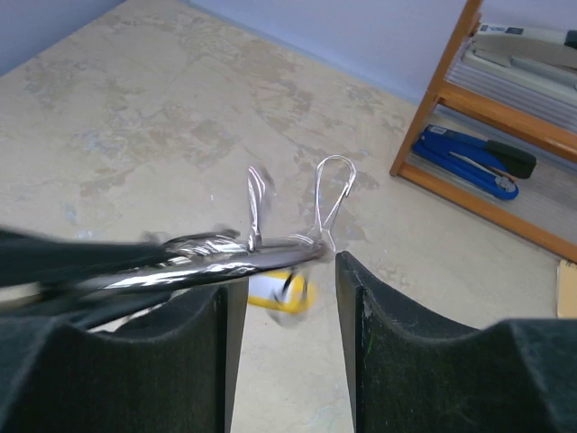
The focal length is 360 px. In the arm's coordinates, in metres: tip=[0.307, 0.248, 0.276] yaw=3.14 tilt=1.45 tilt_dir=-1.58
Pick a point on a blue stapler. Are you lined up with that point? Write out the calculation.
Blue stapler: pixel (489, 164)
Where the gripper would land if lowered straight down: (284, 368)
Gap right in the image: about 0.271 m
Gap up in the image: about 0.244 m
Image right, in the arm's axes = (cos(yaw), sin(yaw)) = (cos(3.14), sin(3.14)) = (-1.000, 0.002)
Image up, in the arm's axes = (-sin(yaw), cos(yaw)) = (-0.002, -1.000)
Move = gap right * image right + gap up * image up = 0.271 * (-1.000, 0.002) + 0.244 * (-0.002, -1.000) = (-0.271, -0.243) m
Target = tip + move = (0.307, 0.248) + (-0.271, -0.243) = (0.036, 0.005) m
Distance to move = sqrt((-0.271)^2 + (-0.243)^2) = 0.364 m
Lined up (within 0.02 m)? 0.364 >= 0.02, so no
